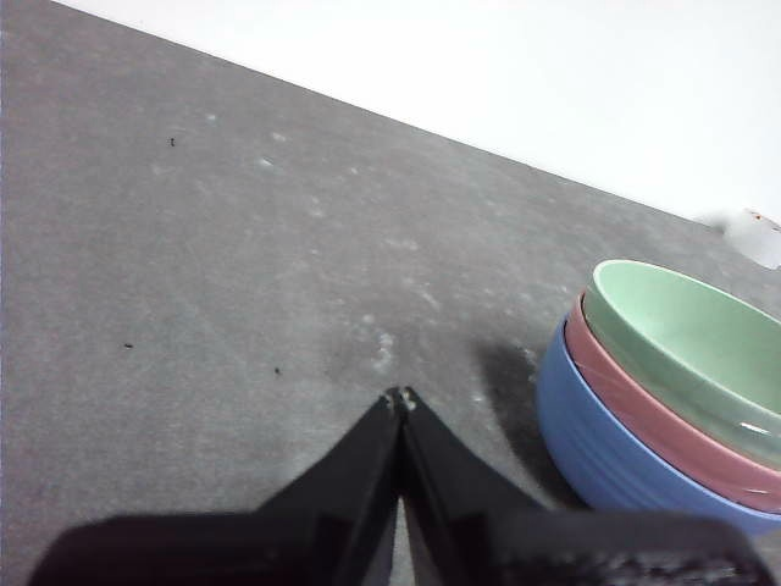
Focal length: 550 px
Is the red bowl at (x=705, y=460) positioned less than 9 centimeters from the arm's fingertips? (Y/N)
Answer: N.
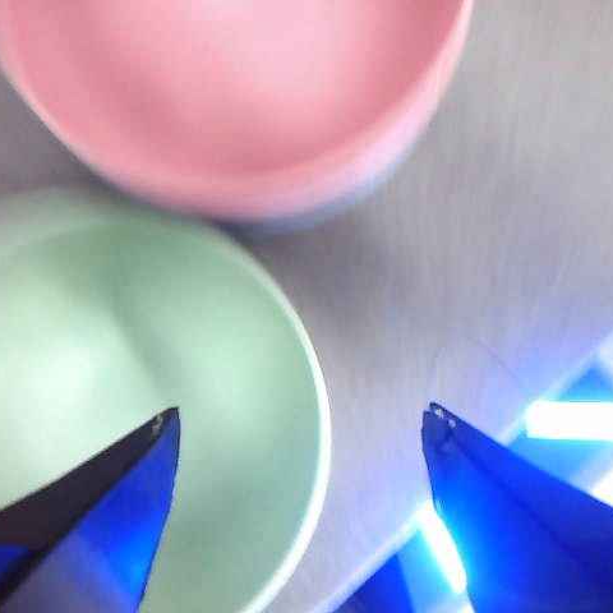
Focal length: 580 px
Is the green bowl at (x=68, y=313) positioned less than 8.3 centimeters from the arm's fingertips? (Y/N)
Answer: N.
